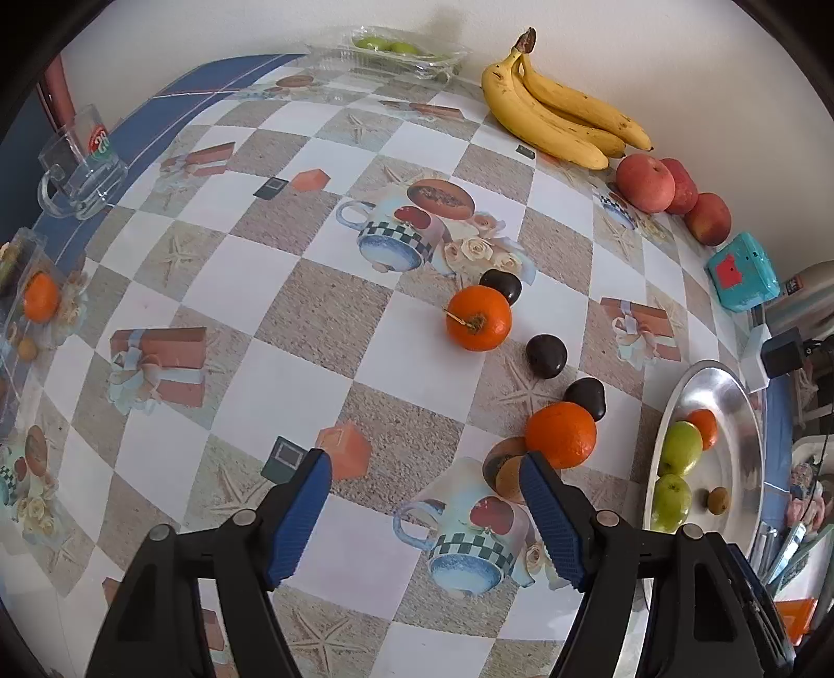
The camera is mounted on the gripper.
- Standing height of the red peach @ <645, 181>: 2 in
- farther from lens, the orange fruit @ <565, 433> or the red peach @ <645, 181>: the red peach
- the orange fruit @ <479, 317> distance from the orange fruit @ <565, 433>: 3 in
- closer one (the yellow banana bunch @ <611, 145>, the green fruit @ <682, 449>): the green fruit
